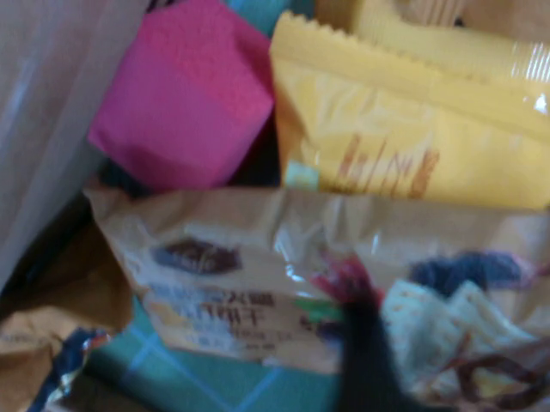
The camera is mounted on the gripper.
Q: How far is the point at (369, 335) from where the picture was taken? Use cm.
A: 9.4cm
Q: How far is the point at (384, 399) from where the picture was taken? Use cm.
A: 7.4cm
Q: How far is the point at (377, 346) from where the picture was taken? Use cm.
A: 9.0cm
Q: How far is the point at (344, 375) from where the picture was taken? Use cm.
A: 8.1cm
Q: How far is the point at (526, 45) from where the picture was taken? Use cm.
A: 13.0cm
Q: How far is the point at (374, 373) from where the picture was taken? Use cm.
A: 8.1cm
Q: How far away does the point at (355, 343) sit from the point where this was shot? Use cm.
A: 9.1cm
Q: What's the length of the vector from the point at (526, 45) to the point at (374, 373)? Use cm.
A: 9.6cm
